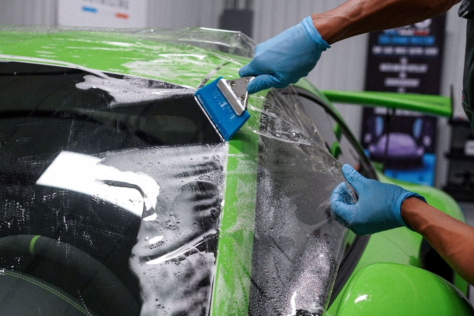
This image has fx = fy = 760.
### 0.2 meters: is the blue nitrile glove located at (368, 203) wider than that? Answer yes or no.
no

### Estimate how far from the lens the blue nitrile glove located at (368, 203) is. In metres, please.
1.54 meters

